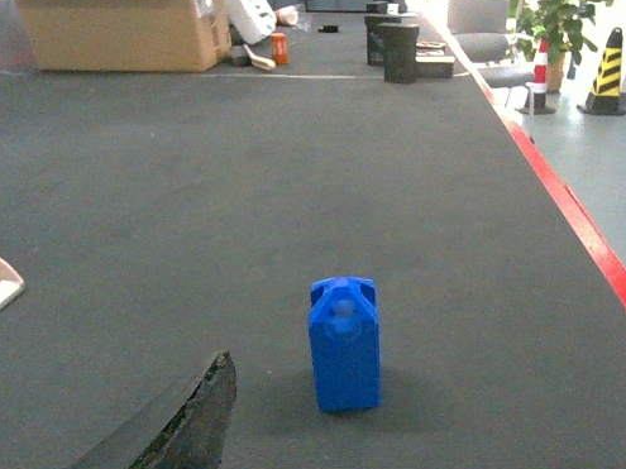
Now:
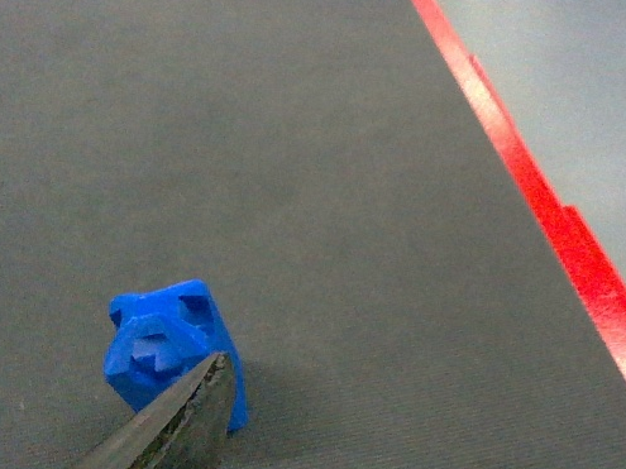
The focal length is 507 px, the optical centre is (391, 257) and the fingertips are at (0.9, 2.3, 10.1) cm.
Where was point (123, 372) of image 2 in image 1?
[321, 322]
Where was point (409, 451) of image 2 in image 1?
[509, 442]
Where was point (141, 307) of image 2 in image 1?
[337, 284]
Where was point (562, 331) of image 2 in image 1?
out of view
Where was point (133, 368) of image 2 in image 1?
[327, 322]
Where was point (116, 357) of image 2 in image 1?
[318, 312]
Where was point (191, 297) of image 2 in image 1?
[367, 286]
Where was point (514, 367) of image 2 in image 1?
[599, 397]
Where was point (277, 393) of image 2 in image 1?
[404, 389]
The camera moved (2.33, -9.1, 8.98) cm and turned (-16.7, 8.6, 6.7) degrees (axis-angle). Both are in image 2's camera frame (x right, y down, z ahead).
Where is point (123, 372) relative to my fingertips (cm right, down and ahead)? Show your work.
Match in image 1: (321, 322)
Lens distortion: small
Without the rotation = (321, 322) rotated by (16.7, -8.6, -6.7) degrees = (240, 186)
Disparity in y = 186 − 372 = -186 px
Pixels from centre = 186 − 257 = -71 px
Depth = (focal length × move down − pixels from centre × move ahead) / disparity = (507 × (-9.1) − (-71) × 8.98) / (-186) = (-4613.7 − (-637.58)) / (-186) = -3976.12 / (-186) = 21.4 cm
Right of the camera = (x − centre x) × depth / focal length = (123 − 391) × 21.4 / 507 = -11.3 cm
Down from the camera = (y − centre y) × depth / focal length = (372 − 257) × 21.4 / 507 = 4.9 cm
Offset = (right, down, depth) − fingertips = (-11.3, 4.9, 21.4) − (0.9, 2.3, 10.1) = (-12.2, 2.6, 11.3) cm
Between the fingers? no
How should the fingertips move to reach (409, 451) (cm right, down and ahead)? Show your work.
Match in image 1: (509, 442)
Lens distortion: small
Without the rotation = (509, 442) rotated by (16.7, -8.6, -6.7) degrees = (437, 275)
Disparity in y = 275 − 451 = -176 px
Pixels from centre = 275 − 257 = 18 px
Depth = (focal length × move down − pixels from centre × move ahead) / disparity = (507 × (-9.1) − 18 × 8.98) / (-176) = (-4613.7 − 161.64) / (-176) = -4775.34 / (-176) = 27.1 cm
Right of the camera = (x − centre x) × depth / focal length = (409 − 391) × 27.1 / 507 = 1.0 cm
Down from the camera = (y − centre y) × depth / focal length = (451 − 257) × 27.1 / 507 = 10.4 cm
Offset = (right, down, depth) − fingertips = (1.0, 10.4, 27.1) − (0.9, 2.3, 10.1) = (0.1, 8.1, 17.0) cm
Between the fingers? no
